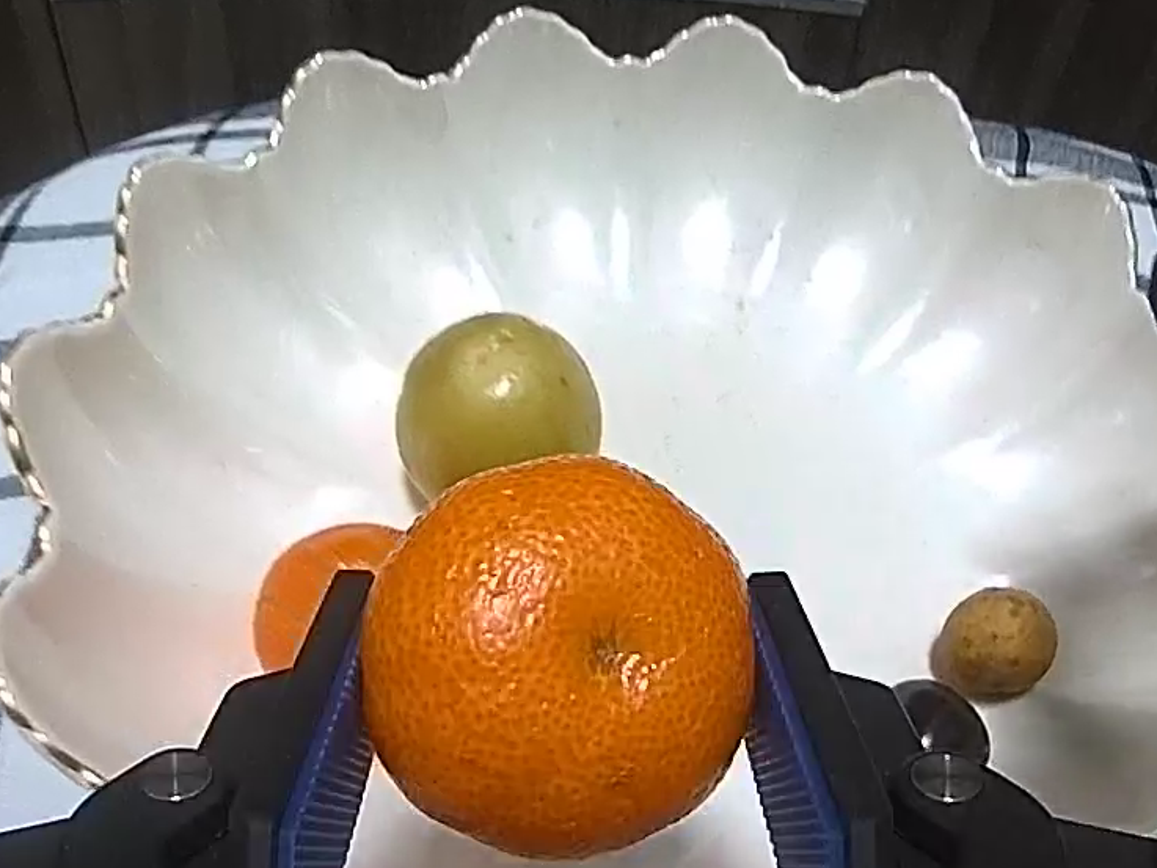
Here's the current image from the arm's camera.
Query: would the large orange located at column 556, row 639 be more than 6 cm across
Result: nope
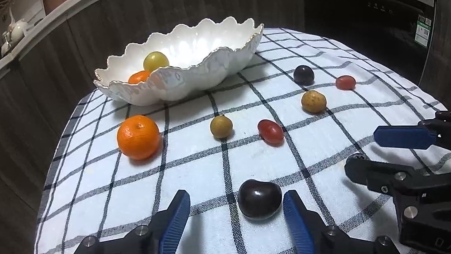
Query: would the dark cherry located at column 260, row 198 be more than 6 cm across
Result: nope
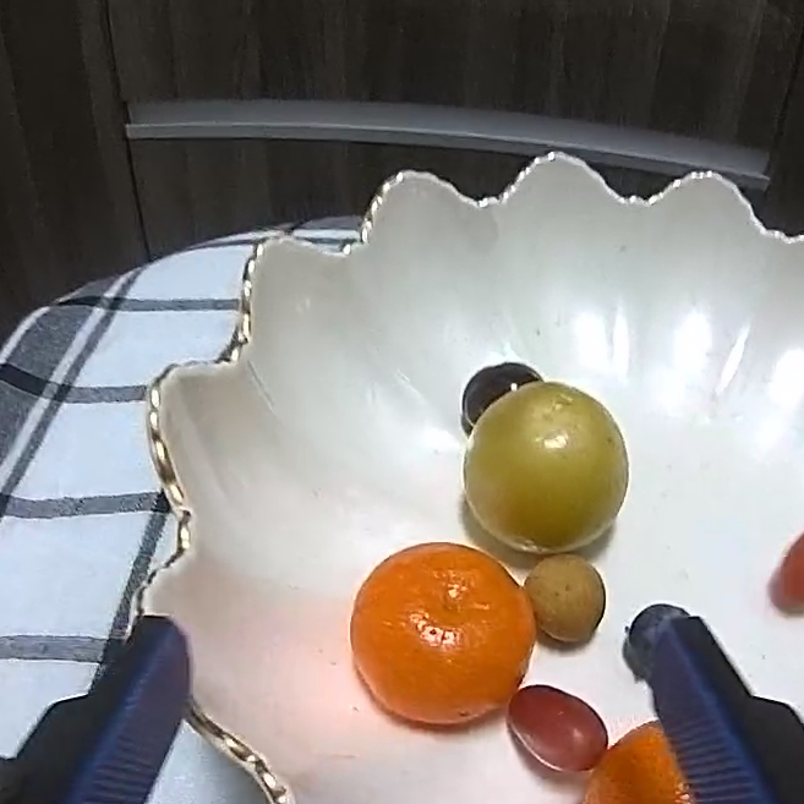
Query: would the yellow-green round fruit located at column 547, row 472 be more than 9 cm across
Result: nope
